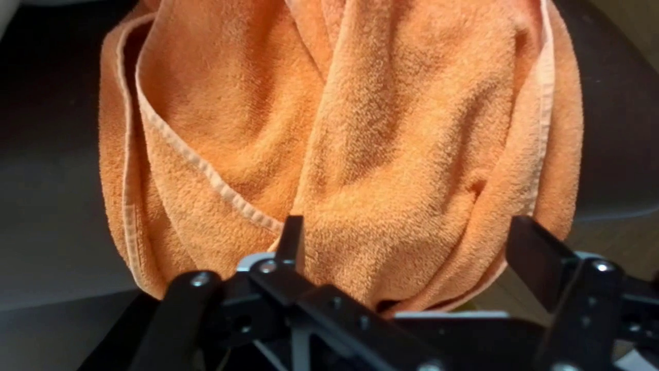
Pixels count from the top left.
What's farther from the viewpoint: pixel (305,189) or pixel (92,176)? pixel (92,176)
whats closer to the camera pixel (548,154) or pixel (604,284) pixel (604,284)
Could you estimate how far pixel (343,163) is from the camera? ~24.3 centimetres
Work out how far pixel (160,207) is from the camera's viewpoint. ~26.1 centimetres
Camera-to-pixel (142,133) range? ~25.3 centimetres
